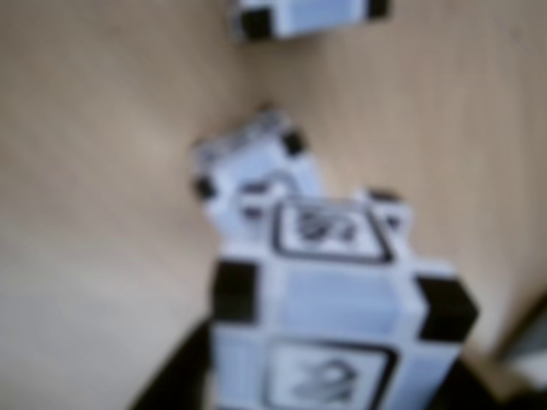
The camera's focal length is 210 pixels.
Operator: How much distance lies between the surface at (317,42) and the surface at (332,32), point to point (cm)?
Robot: A straight line from the surface at (317,42) to the surface at (332,32) would be 0.9 centimeters long.
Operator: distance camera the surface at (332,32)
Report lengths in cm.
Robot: The distance between the lens and the surface at (332,32) is 11.8 centimeters.
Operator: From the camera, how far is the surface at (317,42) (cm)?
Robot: In camera coordinates, the surface at (317,42) has a depth of 12.0 centimeters.
